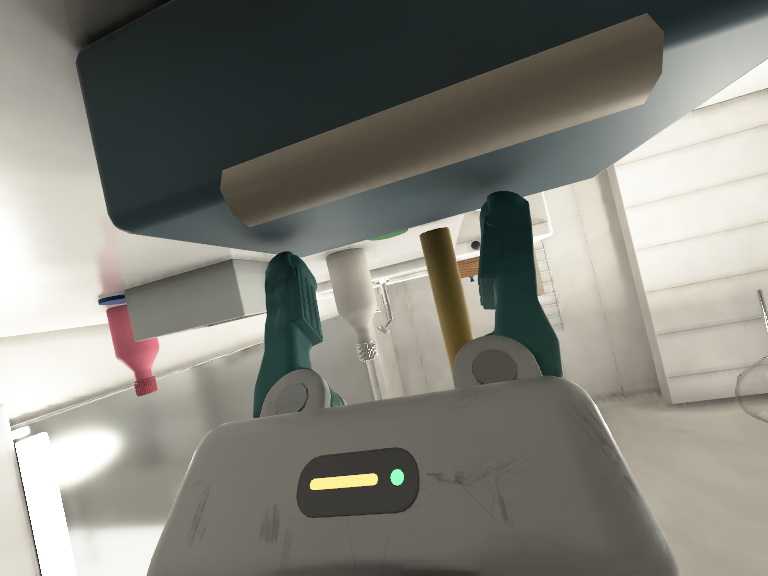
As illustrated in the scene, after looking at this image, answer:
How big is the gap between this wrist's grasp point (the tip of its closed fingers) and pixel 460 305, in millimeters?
52

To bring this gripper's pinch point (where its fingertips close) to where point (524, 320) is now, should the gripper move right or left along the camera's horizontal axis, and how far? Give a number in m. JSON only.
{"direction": "right", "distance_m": 0.032}

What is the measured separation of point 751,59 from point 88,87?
15.1 centimetres

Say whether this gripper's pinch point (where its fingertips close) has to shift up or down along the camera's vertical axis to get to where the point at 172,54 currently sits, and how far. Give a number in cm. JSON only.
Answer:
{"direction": "up", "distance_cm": 3.6}

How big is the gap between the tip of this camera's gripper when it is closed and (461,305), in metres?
0.05

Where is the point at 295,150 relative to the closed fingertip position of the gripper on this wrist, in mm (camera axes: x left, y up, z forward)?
(18, 6, -71)

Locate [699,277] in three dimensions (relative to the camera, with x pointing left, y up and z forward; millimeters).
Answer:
(-2811, 94, 2571)

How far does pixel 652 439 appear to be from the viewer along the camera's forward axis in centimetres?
233.1

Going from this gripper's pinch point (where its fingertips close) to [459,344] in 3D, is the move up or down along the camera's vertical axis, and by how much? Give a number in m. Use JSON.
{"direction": "down", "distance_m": 0.047}

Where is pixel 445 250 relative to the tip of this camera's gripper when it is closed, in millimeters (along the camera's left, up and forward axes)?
(-29, 1, 24)

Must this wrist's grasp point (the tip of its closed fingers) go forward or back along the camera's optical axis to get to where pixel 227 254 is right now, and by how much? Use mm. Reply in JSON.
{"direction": "forward", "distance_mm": 198}

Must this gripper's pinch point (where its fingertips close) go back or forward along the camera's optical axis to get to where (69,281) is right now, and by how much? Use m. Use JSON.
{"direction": "forward", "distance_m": 0.162}

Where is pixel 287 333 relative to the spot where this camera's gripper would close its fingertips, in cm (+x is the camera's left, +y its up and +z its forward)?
(3.4, -3.3, -2.8)

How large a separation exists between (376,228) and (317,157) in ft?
0.28

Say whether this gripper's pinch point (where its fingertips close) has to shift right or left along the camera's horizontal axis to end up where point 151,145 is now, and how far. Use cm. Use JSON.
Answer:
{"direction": "left", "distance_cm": 5.8}

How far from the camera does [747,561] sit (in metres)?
1.38

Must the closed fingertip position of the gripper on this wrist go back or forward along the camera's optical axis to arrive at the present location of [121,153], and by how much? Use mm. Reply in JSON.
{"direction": "back", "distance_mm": 51}

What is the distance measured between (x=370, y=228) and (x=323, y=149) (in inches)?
3.30

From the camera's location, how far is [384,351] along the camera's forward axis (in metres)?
3.01

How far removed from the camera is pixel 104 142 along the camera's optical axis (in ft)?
0.24
